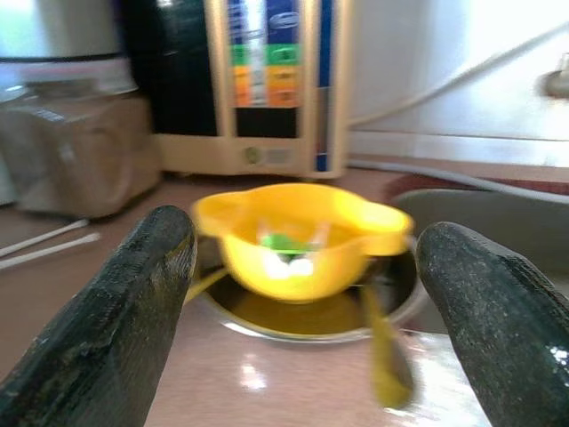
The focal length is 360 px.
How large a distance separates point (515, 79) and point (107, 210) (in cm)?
51.9

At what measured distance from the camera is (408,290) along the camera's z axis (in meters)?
0.228

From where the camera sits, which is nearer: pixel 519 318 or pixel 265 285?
pixel 519 318

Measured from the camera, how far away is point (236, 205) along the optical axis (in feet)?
0.911

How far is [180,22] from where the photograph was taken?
35.0 cm

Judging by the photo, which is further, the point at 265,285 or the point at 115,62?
the point at 115,62

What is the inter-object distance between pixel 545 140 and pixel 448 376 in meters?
0.473

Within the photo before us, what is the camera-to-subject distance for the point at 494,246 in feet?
0.262

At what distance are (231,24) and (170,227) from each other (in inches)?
12.38

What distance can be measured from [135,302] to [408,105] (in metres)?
0.509

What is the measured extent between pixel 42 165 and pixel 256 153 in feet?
0.666

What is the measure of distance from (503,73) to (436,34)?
10.4cm

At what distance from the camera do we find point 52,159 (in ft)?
1.040

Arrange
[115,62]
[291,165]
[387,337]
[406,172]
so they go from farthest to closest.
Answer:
1. [406,172]
2. [291,165]
3. [115,62]
4. [387,337]

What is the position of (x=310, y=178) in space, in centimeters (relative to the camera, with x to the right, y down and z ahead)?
(2.8, -3.9, 41.3)

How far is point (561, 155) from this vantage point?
0.498m

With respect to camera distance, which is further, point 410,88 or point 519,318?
point 410,88

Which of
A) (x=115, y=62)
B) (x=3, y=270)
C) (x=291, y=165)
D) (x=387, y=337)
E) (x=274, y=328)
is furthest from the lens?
(x=291, y=165)

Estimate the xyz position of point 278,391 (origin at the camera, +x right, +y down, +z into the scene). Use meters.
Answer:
(-0.004, 0.095, 0.190)

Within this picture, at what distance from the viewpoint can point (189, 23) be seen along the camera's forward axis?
0.349 metres

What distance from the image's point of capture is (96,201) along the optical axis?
1.106 ft

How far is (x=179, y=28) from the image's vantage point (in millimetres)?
353

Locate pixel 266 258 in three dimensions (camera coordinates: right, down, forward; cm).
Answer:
(-1.1, 2.6, 20.6)
